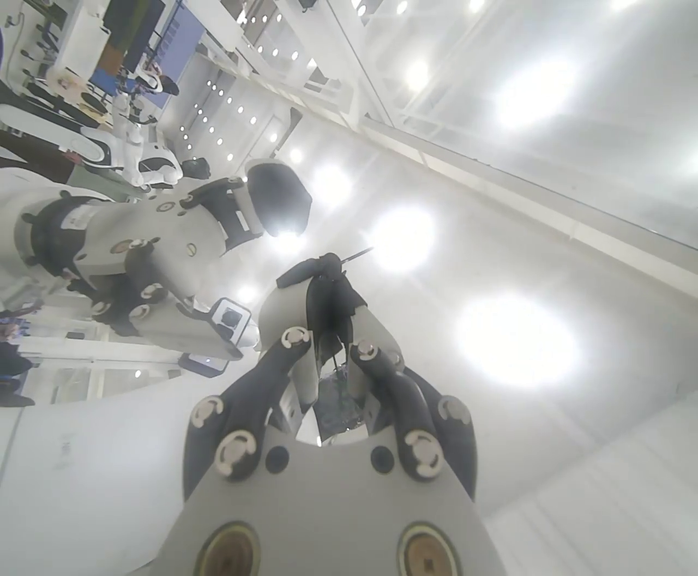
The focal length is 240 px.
I need to know: is the spot at (x=524, y=265) nearer the camera than the spot at (x=356, y=164) is? Format: JSON
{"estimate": true}
depth of the spot at (x=481, y=422)
(in meters) Format: JSON
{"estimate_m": 3.76}
what depth is the spot at (x=67, y=51) at
(in meters) Format: JSON
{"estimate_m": 1.36}
What's the range from the camera to the spot at (x=492, y=357) (meters)? Format: JSON
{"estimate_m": 3.78}
What is the distance between the camera and the spot at (x=484, y=370) (meters)? Format: JSON
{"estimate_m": 3.82}
Tell me how far into the scene the spot at (x=622, y=338) sits, measured from the camera. (in meters) Format: JSON
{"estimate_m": 3.03}
Could you tell me how far apart the spot at (x=622, y=338) and the spot at (x=484, y=370) really are (meters)? Format: JSON
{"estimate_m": 1.62}
How far is the spot at (x=492, y=357) to the spot at (x=481, y=422) (meters)? Format: JSON
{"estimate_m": 1.02}
